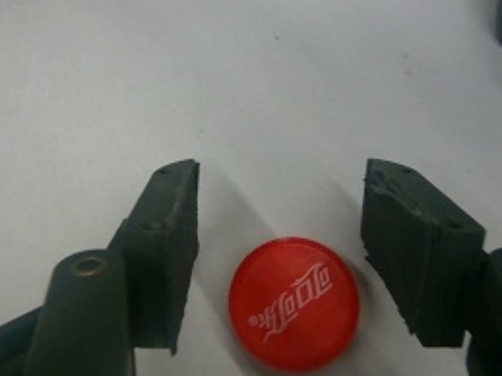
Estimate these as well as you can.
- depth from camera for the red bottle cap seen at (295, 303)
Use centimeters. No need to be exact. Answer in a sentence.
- Relative to the camera, the red bottle cap seen at (295, 303) sits at a depth of 10 cm.
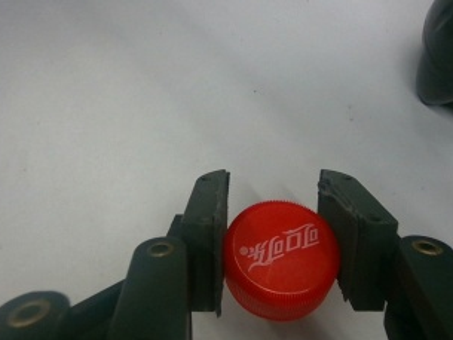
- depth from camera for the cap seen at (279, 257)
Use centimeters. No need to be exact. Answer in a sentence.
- Relative to the camera, the cap seen at (279, 257) sits at a depth of 8 cm.
